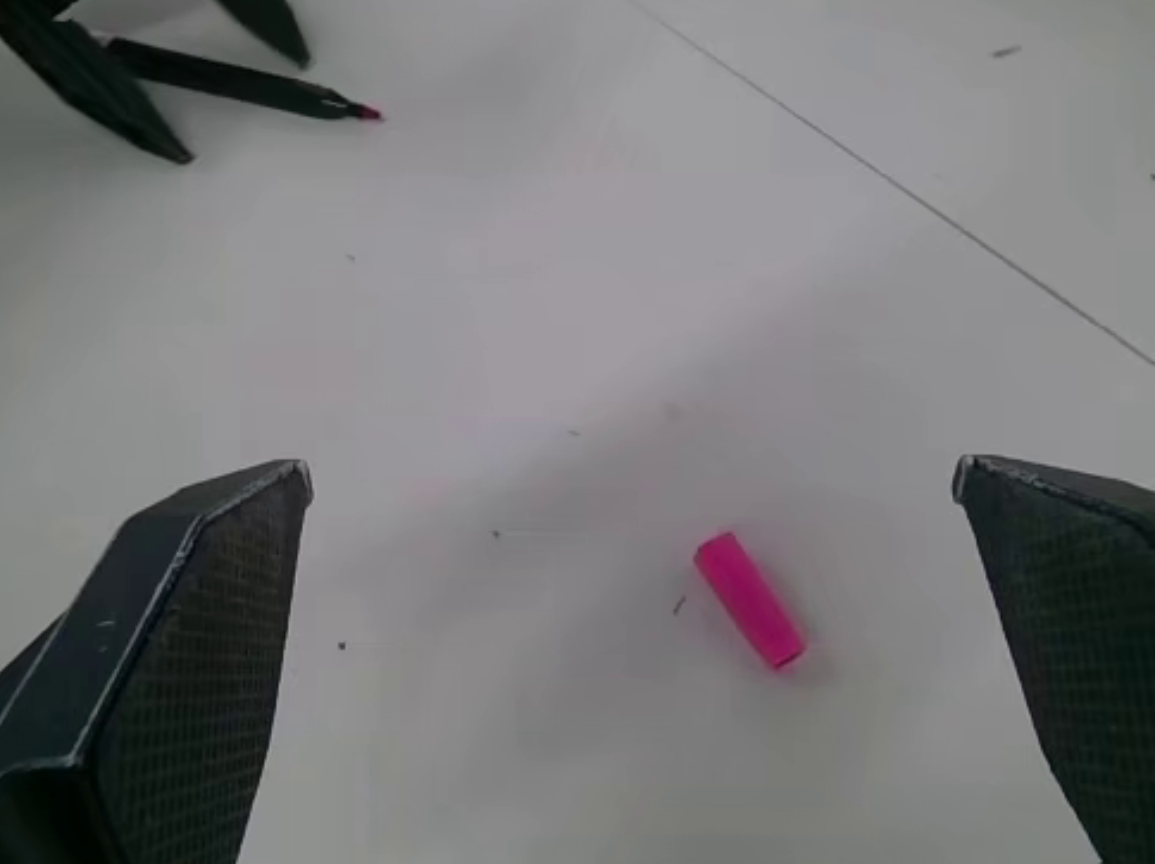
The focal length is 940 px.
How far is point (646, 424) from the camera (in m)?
0.258
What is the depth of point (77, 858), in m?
0.060
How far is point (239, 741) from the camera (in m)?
0.079
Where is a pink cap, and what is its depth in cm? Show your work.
Position in the image: (732, 572)
Endpoints: (708, 540), (790, 660)
Size in the image = √((790 - 708)² + (660 - 540)²) = 145 px
Real size ≈ 3.3 cm
Depth = focal length × real size / size in the image = 940 × 3.3 / 145 = 21.4 cm
